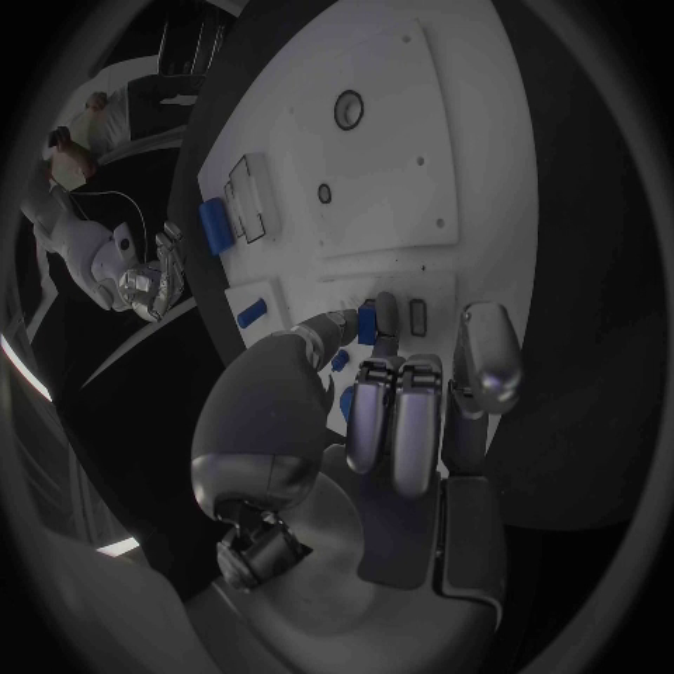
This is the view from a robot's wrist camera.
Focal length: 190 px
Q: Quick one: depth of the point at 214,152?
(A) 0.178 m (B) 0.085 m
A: A
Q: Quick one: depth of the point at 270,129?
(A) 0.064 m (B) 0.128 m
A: B
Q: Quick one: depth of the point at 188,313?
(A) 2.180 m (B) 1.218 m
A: B
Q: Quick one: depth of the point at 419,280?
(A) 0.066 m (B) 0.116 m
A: B
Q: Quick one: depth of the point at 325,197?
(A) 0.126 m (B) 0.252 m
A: A
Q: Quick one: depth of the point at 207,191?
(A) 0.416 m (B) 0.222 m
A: B
